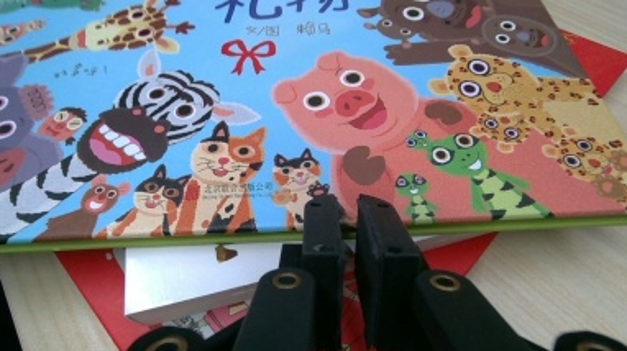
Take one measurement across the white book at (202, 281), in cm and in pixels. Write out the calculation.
Physical size: about 1.8 cm
Edge pixels: (201, 246), (204, 310)
Size in the image = sqrt((204 - 201)^2 + (310 - 246)^2) = 64 px
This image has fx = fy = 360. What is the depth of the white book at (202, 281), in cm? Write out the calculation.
Depth = focal length * physical size / size in the image = 360 * 1.8 / 64 = 10.1 cm
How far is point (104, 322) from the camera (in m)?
0.121
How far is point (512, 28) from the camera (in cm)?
14.4
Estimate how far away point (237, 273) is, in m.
0.097
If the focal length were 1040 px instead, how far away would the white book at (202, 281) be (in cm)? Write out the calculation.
Depth = focal length * physical size / size in the image = 1040 * 1.8 / 64 = 29.2 cm
